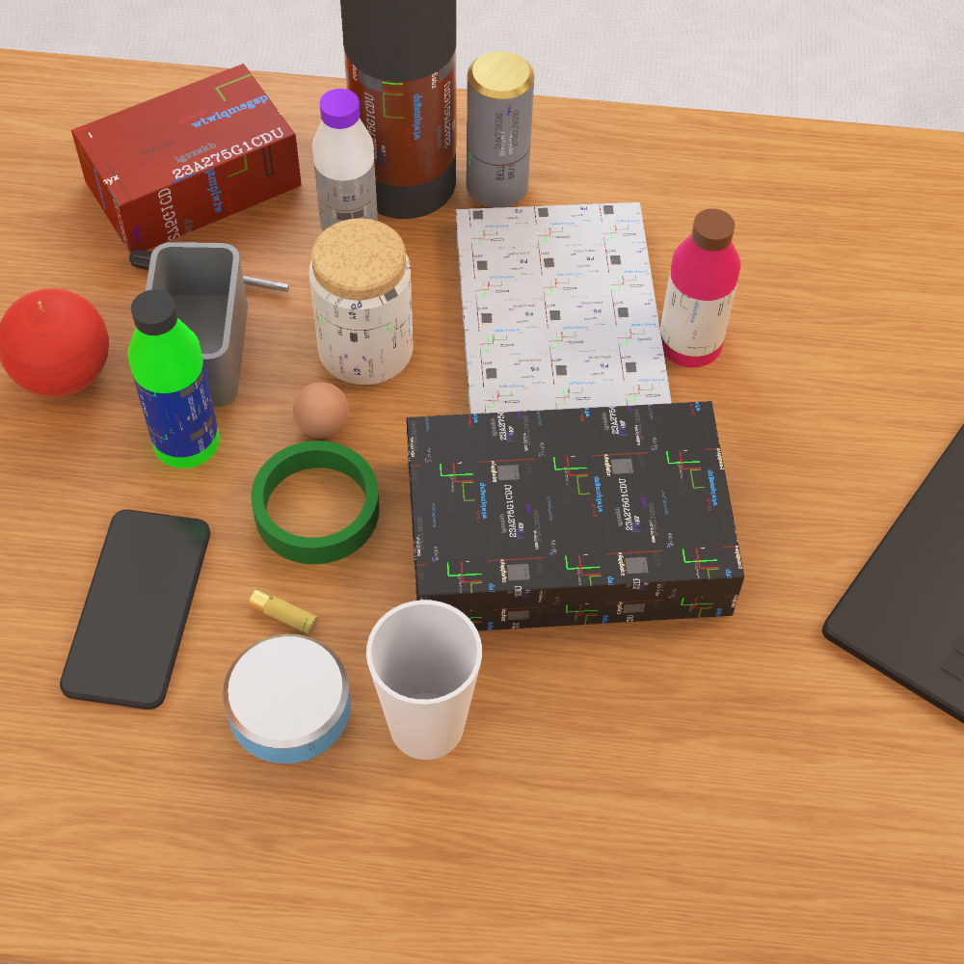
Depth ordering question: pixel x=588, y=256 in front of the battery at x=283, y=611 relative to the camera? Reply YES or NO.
NO

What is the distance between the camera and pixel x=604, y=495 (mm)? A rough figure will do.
1148 mm

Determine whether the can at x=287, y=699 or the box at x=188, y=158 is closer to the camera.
the can

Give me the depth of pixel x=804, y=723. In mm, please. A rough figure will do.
1119 mm

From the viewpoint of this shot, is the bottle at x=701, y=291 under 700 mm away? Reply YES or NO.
NO

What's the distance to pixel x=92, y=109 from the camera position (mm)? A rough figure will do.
1427 mm

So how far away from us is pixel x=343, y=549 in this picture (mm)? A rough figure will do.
1175 mm

